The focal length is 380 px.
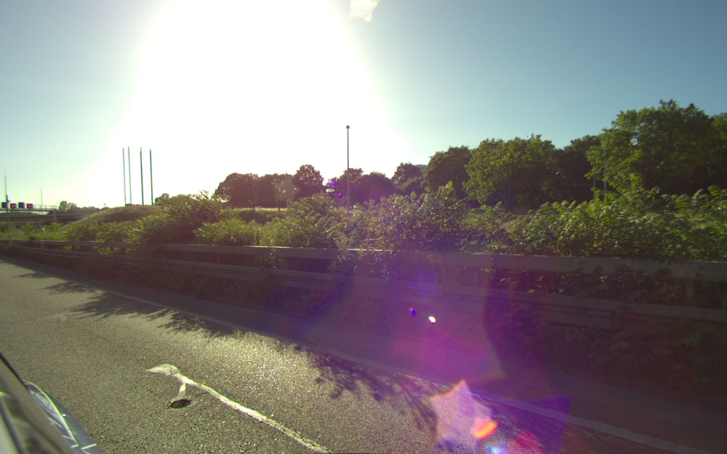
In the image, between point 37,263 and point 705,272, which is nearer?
point 705,272

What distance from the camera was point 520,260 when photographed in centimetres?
464

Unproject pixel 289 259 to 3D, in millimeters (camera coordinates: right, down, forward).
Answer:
(-1467, 700, 8055)

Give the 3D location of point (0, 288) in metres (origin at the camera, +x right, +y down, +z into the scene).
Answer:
(-10.29, 1.75, 10.89)

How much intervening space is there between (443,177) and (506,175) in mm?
25192

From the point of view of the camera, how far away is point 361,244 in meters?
7.45

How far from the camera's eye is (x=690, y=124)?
43.0m

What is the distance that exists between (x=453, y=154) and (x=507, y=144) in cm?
2990

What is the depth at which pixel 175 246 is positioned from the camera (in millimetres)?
10356

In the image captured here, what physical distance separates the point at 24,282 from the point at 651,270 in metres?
16.0

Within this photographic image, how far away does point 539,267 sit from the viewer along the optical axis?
14.9 feet

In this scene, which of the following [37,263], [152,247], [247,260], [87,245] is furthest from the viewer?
[37,263]

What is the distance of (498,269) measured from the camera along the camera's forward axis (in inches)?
210

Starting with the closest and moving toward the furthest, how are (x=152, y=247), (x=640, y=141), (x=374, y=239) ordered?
1. (x=374, y=239)
2. (x=152, y=247)
3. (x=640, y=141)

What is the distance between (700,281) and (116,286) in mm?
12532

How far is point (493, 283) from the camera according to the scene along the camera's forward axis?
5.63m

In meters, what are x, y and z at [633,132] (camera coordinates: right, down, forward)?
(35.05, -11.56, 48.00)

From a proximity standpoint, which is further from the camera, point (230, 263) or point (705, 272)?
point (230, 263)

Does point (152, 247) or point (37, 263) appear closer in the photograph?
point (152, 247)

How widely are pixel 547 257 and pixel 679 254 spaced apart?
3.89ft

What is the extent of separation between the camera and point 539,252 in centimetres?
453

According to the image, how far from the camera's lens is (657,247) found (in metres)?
3.95

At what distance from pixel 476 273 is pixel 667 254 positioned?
2049 mm
